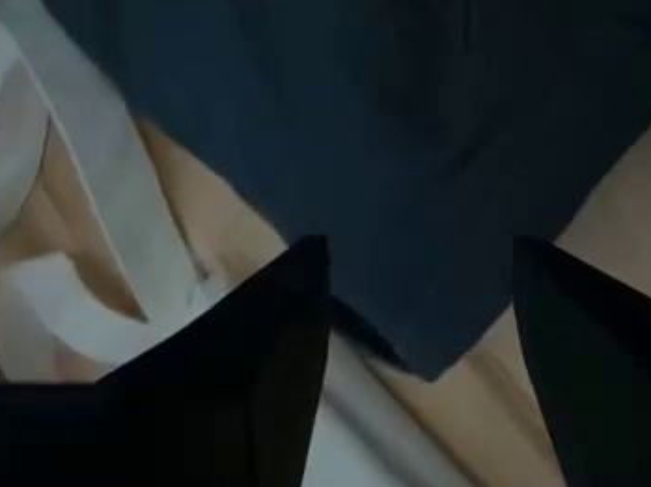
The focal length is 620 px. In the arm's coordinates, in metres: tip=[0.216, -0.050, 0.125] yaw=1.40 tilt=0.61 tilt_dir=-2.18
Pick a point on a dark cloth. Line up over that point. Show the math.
Dark cloth: at (403, 4)
Where the gripper would land: (581, 181)
Error right in the picture ≈ -0.064 m
Error up in the picture ≈ 0.061 m
Picture right, in the arm's axes = (cos(yaw), sin(yaw)) = (cos(1.40), sin(1.40)) = (0.170, 0.985)
Picture up, in the arm's axes = (-sin(yaw), cos(yaw)) = (-0.985, 0.170)
Move = error right × picture right + error up × picture up = -0.064 × (0.170, 0.985) + 0.061 × (-0.985, 0.170) = (-0.071, -0.053) m
New position = tip + move = (0.216, -0.050) + (-0.071, -0.053) = (0.145, -0.103) m
Distance to move = √((-0.071)² + (-0.053)²) = 0.089 m
Lined up already (within 0.02 m)? 0.089 ≥ 0.02, so no
